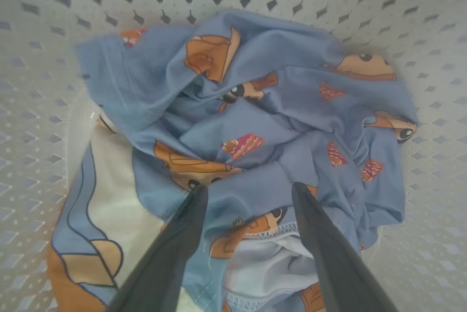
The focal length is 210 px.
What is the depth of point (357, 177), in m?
0.14
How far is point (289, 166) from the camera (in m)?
0.12
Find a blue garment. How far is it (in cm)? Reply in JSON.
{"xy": [240, 92], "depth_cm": 10.9}
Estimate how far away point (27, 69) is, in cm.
8.5
